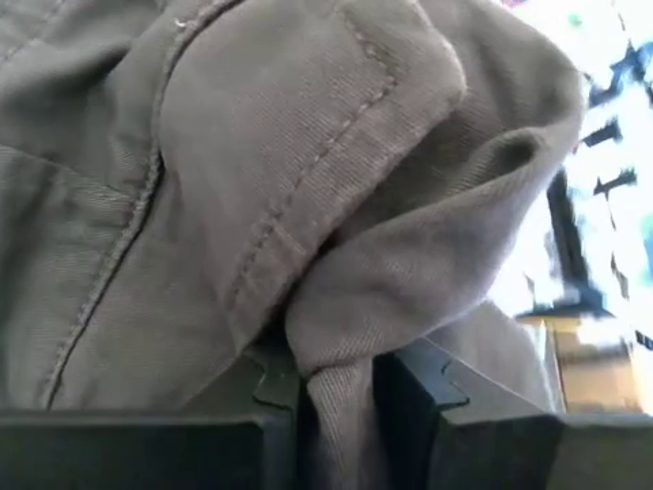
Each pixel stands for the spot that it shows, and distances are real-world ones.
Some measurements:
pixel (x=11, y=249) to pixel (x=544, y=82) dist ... 5.9 inches.
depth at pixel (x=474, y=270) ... 2.9 inches.
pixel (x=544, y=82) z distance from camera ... 3.1 inches.
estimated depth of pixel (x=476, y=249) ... 2.9 inches.
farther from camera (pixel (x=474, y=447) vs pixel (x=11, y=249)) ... Pixel (x=11, y=249).
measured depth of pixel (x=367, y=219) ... 3.2 inches.
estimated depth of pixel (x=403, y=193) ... 3.2 inches.
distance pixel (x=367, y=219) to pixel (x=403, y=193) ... 0.3 inches.
